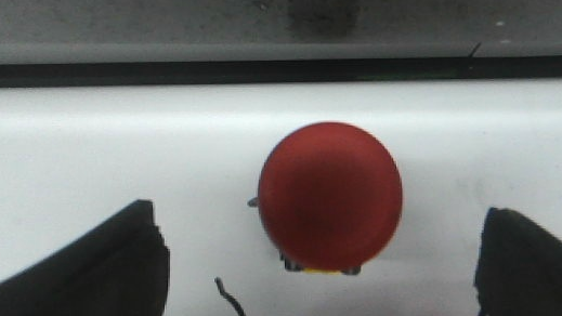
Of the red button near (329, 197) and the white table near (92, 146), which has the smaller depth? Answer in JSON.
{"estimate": "red button"}
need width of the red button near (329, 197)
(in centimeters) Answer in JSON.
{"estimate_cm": 3.9}
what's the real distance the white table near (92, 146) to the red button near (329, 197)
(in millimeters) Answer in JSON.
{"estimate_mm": 123}
